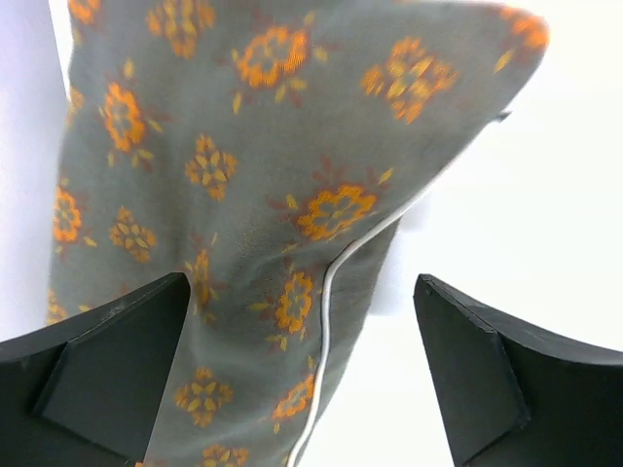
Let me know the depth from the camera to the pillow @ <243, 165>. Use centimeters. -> ~12.3cm
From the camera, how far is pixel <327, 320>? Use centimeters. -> ~15.6cm
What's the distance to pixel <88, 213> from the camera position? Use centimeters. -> ~15.9cm
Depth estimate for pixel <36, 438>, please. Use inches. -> ~2.9in
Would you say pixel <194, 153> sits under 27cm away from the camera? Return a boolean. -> true
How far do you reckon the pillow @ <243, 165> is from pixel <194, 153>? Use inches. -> ~0.9in
